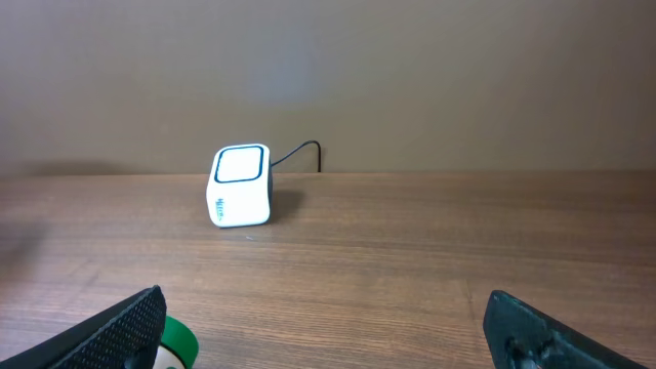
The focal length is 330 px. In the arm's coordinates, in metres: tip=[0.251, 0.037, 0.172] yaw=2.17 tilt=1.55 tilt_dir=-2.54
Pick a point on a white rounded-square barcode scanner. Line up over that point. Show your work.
White rounded-square barcode scanner: at (240, 185)
Where the gripper would land: below the image
Error right in the image: about -0.137 m
Error up in the image: about 0.362 m
Image right, in the arm's axes = (cos(yaw), sin(yaw)) = (cos(2.17), sin(2.17)) = (-0.564, 0.826)
Image up, in the arm's axes = (-sin(yaw), cos(yaw)) = (-0.826, -0.564)
Move = error right * image right + error up * image up = -0.137 * (-0.564, 0.826) + 0.362 * (-0.826, -0.564) = (-0.222, -0.317) m
Goal = tip + move = (0.251, 0.037) + (-0.222, -0.317) = (0.029, -0.280) m
Distance to move = sqrt((-0.222)^2 + (-0.317)^2) = 0.387 m
Lined up before the move (within 0.02 m)? 0.387 >= 0.02, so no
